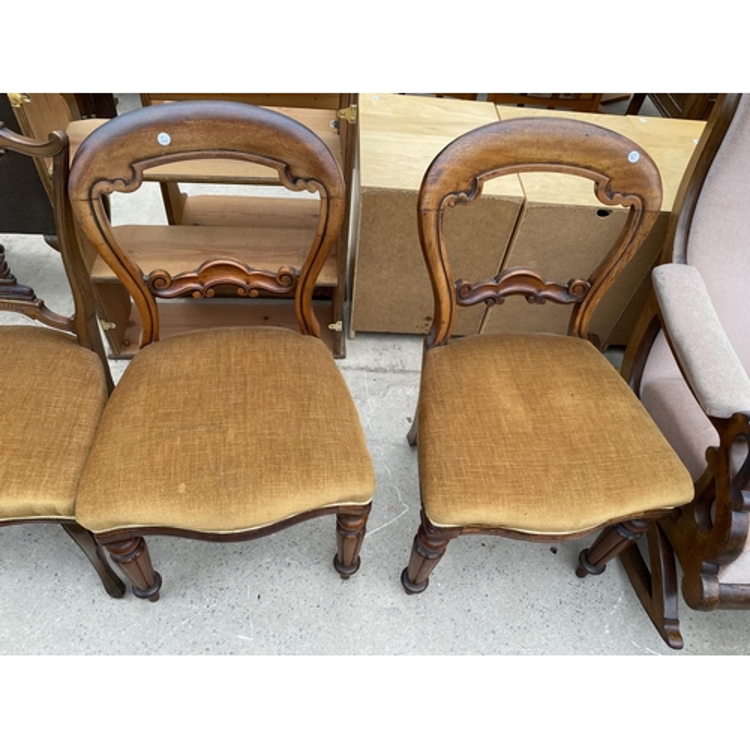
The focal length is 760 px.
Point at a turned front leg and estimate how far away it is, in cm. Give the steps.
Pixel: (423, 557)
Opposite edges: (410, 593), (434, 527)
Size in the image = √((434 - 410)² + (593 - 527)²) = 70 px
Physical size ≈ 12.2 cm
Distance from the camera = focal length × physical size / size in the image = 760 × 12.2 / 70 = 132.5 cm
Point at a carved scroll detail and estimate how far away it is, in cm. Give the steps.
Pixel: (222, 278)
Opposite edges: (146, 284), (297, 278)
Size in the image = √((297 - 146)² + (284 - 278)²) = 151 px
Physical size ≈ 25.6 cm
Distance from the camera = focal length × physical size / size in the image = 760 × 25.6 / 151 = 128.8 cm
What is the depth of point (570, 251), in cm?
166.8
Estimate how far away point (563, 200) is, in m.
1.579
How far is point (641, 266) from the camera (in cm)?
169.8
